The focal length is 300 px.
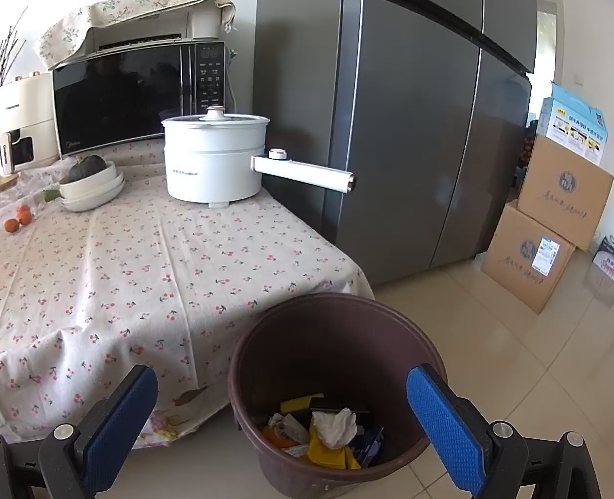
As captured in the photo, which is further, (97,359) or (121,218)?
(121,218)

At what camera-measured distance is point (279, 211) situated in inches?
24.29

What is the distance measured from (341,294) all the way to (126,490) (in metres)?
0.522

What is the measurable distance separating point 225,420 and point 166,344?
304 mm

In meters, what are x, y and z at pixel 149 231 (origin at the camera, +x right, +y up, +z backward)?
(-0.279, 0.037, -0.487)

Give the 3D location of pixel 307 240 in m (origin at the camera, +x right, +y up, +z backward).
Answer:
(0.001, 0.016, -0.509)

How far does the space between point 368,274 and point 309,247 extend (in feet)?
1.228

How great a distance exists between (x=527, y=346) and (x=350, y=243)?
0.687 metres

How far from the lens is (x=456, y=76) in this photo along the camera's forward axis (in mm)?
611

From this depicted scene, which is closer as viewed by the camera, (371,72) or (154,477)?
(154,477)

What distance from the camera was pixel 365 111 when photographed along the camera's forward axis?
0.556 metres

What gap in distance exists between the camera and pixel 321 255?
466 mm

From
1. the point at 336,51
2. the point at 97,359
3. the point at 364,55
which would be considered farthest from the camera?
the point at 336,51

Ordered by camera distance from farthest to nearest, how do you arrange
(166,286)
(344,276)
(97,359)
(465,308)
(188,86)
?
(465,308) → (188,86) → (344,276) → (166,286) → (97,359)

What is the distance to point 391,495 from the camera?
0.399 meters

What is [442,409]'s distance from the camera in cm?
7.7

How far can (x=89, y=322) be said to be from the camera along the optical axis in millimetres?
273

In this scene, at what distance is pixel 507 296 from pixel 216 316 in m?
1.087

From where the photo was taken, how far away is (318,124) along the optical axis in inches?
26.04

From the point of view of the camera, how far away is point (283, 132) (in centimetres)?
82.6

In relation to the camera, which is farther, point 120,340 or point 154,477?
point 154,477

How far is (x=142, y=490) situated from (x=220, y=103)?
0.888 m

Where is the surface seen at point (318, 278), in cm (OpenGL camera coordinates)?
(1.6, -4.0, -40.8)
